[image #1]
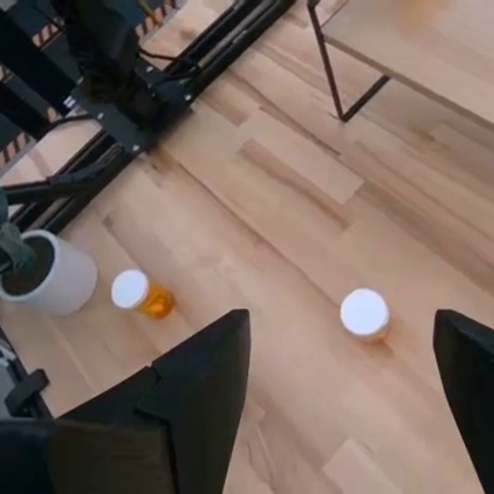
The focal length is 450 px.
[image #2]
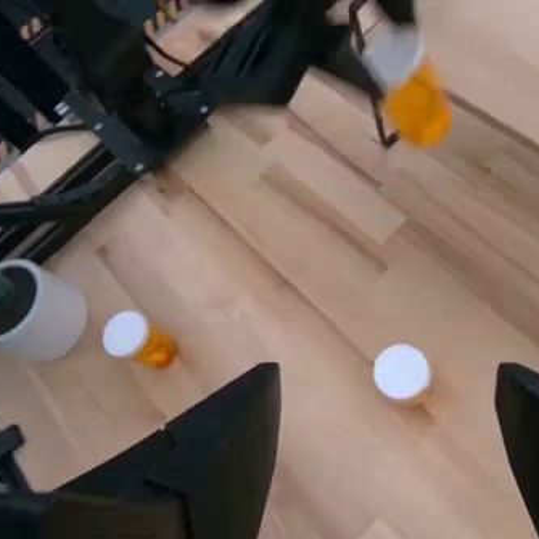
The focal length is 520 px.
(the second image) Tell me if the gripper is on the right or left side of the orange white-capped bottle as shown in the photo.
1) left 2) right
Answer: 1
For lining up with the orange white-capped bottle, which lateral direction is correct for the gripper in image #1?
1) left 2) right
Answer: 1
